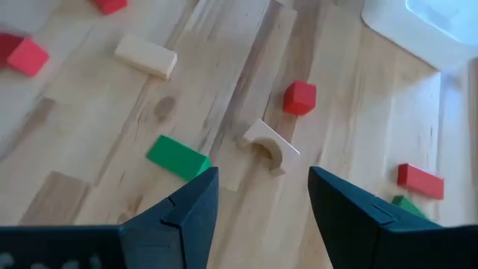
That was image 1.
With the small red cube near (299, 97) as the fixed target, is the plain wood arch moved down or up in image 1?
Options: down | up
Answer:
up
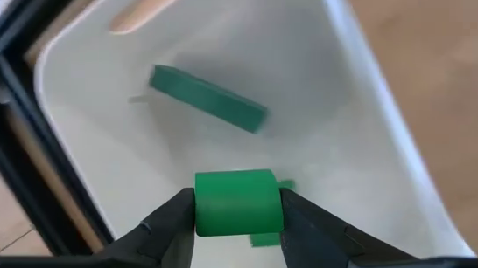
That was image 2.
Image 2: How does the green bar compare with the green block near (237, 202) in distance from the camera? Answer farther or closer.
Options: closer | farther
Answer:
farther
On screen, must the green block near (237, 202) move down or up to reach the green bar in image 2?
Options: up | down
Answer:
up
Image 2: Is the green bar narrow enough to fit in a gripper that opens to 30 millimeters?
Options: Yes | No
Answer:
Yes
